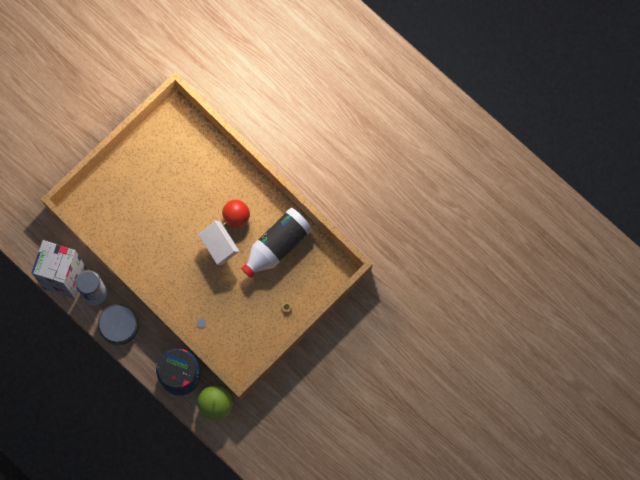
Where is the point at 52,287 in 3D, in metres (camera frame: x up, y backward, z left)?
(-0.100, -3.726, 0.564)

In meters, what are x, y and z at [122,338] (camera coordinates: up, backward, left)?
(-0.209, -3.747, 0.419)

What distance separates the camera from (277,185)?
384.0 cm

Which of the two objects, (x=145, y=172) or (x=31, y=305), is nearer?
(x=145, y=172)

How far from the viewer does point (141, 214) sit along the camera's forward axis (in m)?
3.835

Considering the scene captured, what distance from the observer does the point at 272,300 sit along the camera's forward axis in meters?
3.800

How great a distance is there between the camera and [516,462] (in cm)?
374.0

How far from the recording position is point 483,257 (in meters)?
3.828

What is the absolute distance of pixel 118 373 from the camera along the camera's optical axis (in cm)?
466.2

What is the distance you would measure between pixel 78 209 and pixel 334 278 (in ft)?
1.889

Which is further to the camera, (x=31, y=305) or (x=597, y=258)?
(x=31, y=305)

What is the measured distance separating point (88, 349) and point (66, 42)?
1053 mm

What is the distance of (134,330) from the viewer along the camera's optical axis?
3.752 m

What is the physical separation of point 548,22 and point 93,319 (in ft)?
5.693

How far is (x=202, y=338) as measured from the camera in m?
3.782

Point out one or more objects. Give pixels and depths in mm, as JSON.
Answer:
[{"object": "box", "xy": [218, 242], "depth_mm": 3752}]

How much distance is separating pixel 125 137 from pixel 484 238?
2.670 feet
